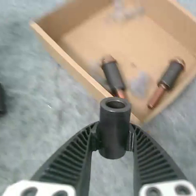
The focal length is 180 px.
the black sleeve at (114, 118) grip opening	2.0 centimetres
real length of the black sleeve at (114, 118)	4.0 centimetres
far object the black sleeve at (114, 118) vs the cardboard box at (68, 63)	The cardboard box
